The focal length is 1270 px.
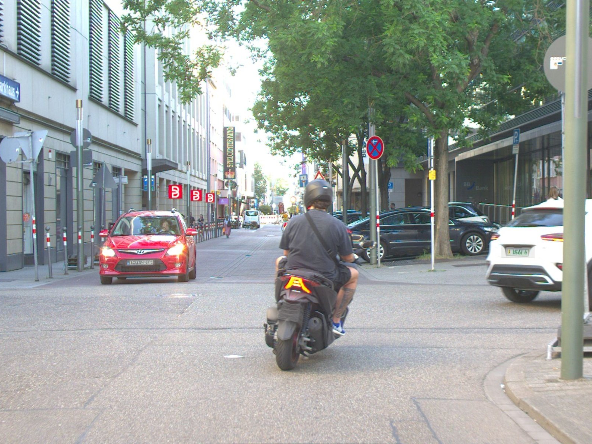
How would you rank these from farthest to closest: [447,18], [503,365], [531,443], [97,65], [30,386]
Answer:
[97,65] → [447,18] → [503,365] → [30,386] → [531,443]

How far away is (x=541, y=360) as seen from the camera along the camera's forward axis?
1193cm

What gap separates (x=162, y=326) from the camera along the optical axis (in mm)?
15298

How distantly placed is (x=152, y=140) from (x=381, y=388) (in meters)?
52.3

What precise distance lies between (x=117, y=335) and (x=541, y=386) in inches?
229

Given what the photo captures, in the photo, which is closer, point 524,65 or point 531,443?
point 531,443

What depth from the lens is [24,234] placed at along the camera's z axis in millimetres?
33385

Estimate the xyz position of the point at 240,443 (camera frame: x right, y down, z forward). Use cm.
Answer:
(-35, 139, 799)

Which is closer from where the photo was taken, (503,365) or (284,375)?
(284,375)

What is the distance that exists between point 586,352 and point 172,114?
65.0 metres

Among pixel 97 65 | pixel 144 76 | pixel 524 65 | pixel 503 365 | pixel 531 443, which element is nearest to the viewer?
pixel 531 443

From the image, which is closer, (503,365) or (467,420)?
(467,420)

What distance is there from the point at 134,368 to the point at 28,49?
24132mm

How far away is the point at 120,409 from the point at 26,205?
81.8ft

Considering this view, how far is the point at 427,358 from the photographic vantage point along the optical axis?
12449 millimetres

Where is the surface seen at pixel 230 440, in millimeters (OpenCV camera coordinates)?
(-421, 1389, 8140)

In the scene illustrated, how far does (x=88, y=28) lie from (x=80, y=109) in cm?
337

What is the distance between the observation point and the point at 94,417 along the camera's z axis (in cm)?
892

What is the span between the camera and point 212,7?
29.3 meters

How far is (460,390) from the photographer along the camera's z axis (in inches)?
413

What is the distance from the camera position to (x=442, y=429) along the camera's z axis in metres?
8.63

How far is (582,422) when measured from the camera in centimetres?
867

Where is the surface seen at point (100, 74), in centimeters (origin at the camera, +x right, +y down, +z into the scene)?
(-713, -534, 4627)
